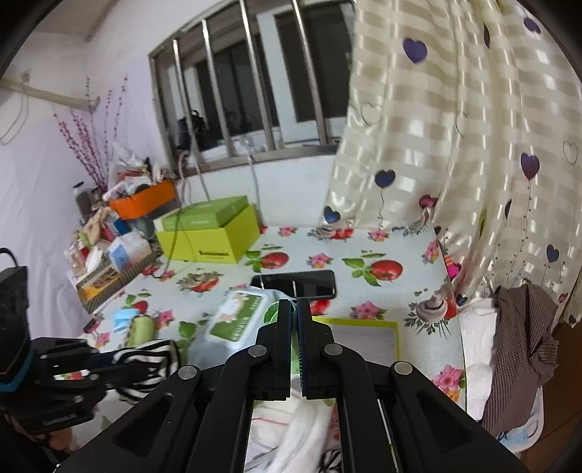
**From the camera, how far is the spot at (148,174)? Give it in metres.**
Around 0.680 metres.

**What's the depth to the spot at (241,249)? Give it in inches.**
Around 21.5 inches.

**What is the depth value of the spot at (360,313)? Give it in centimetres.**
Around 33.2 centimetres.

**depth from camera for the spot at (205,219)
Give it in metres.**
Around 0.480 metres.

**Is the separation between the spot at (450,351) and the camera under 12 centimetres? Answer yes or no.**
No.

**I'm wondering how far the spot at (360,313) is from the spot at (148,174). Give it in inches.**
Around 32.3 inches.

